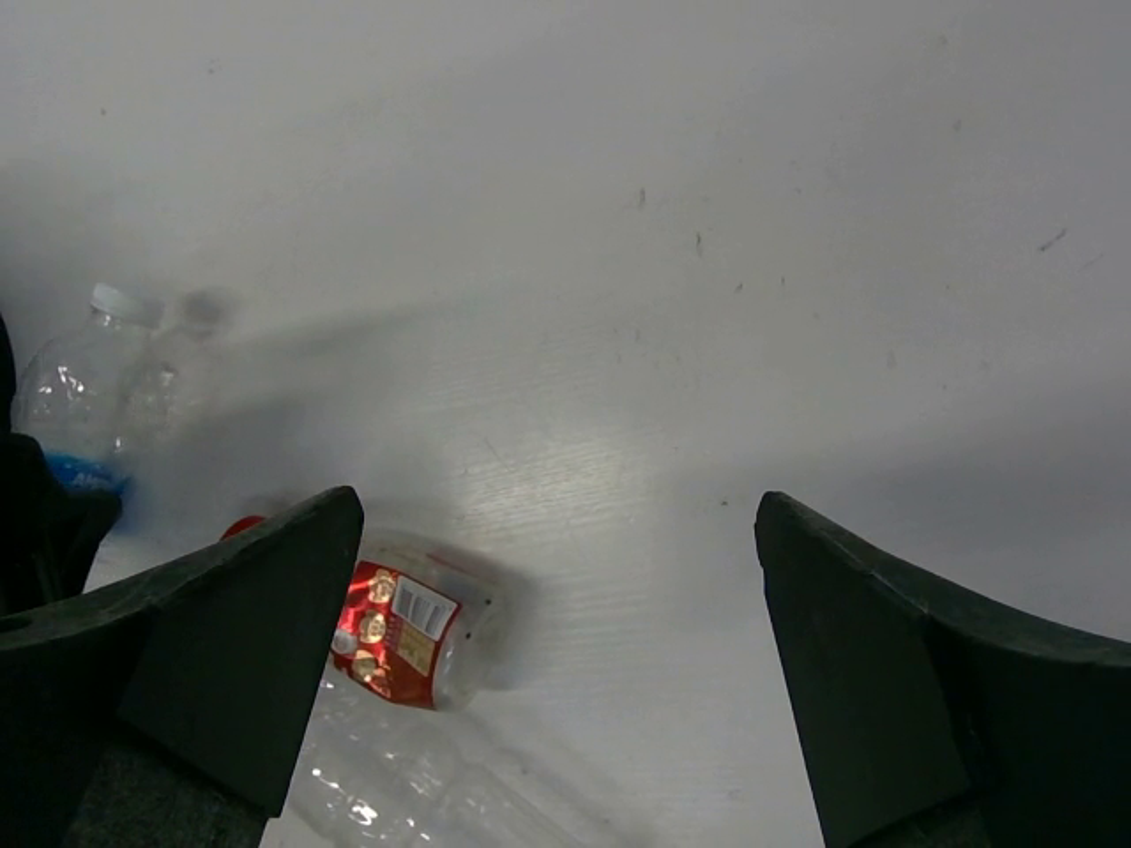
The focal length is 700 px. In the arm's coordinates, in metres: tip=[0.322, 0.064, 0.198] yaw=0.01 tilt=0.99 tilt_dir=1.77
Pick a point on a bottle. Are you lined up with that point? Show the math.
Bottle: pixel (76, 380)
Spot straight below the gripper: (680, 496)
Gap right in the image ≈ -0.359 m
Gap up in the image ≈ 0.068 m
Image right, in the arm's axes = (cos(yaw), sin(yaw)) = (cos(0.01), sin(0.01)) = (1.000, 0.010)
Image up, in the arm's axes = (-sin(yaw), cos(yaw)) = (-0.010, 1.000)
Move = gap right × image right + gap up × image up = -0.359 × (1.000, 0.010) + 0.068 × (-0.010, 1.000) = (-0.360, 0.064) m
New position = tip + move = (0.322, 0.064) + (-0.360, 0.064) = (-0.038, 0.128) m
Length of the move = √((-0.360)² + 0.064²) = 0.366 m
Lined up (within 0.02 m)? 0.366 ≥ 0.02, so no
